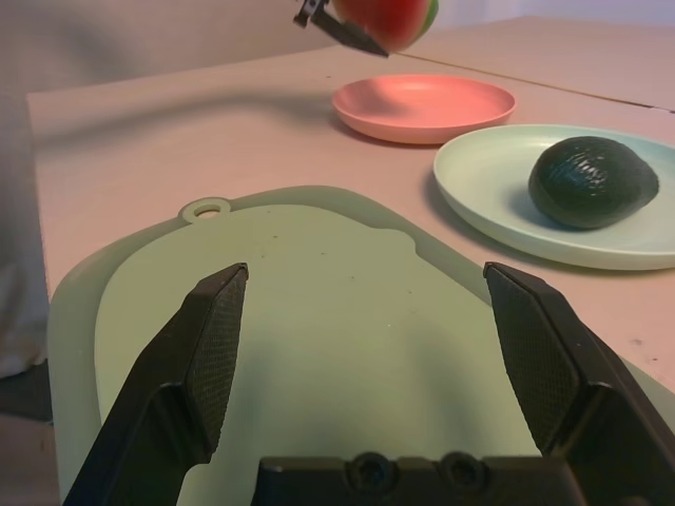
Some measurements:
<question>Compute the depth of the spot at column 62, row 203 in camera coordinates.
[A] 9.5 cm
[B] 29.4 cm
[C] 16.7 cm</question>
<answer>B</answer>
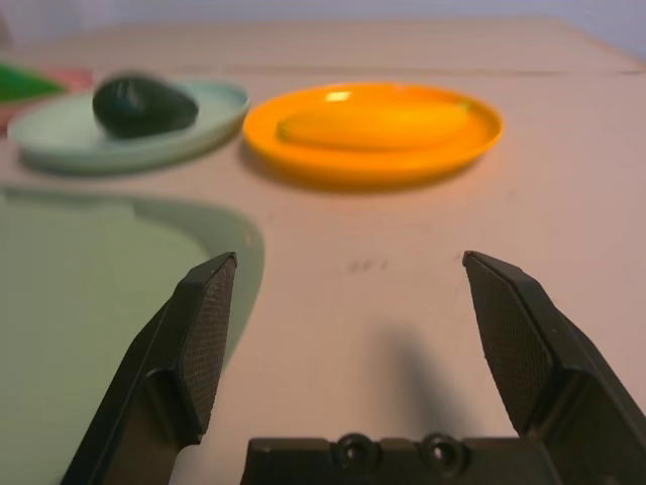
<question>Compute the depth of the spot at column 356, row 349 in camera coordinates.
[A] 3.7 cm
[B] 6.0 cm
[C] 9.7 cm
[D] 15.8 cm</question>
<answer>D</answer>
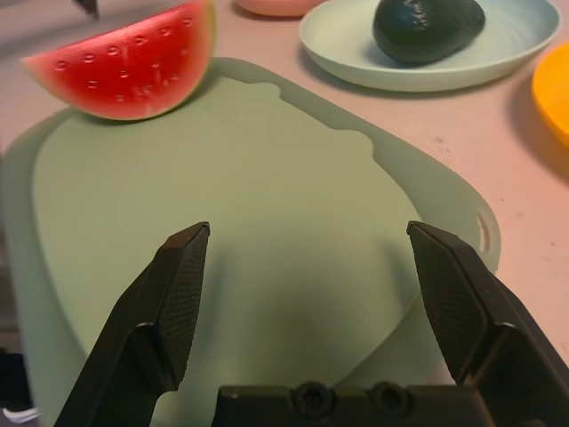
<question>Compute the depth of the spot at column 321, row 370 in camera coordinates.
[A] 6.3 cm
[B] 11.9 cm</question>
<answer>B</answer>
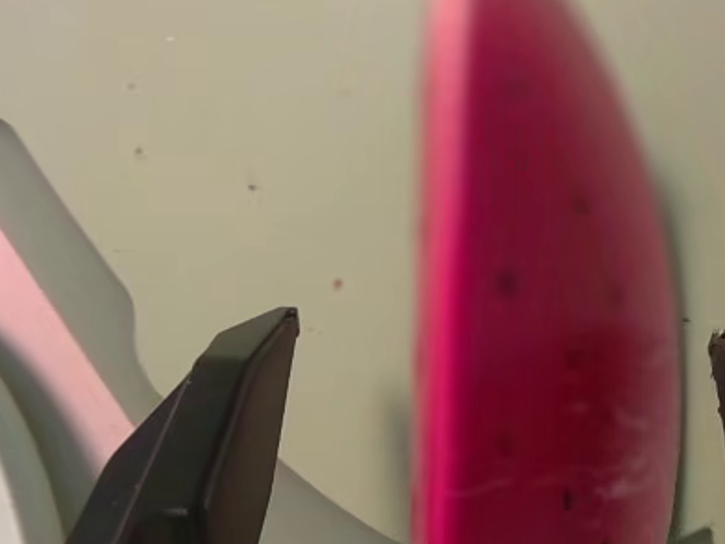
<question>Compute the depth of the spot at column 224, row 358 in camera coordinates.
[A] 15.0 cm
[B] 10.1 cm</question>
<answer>B</answer>
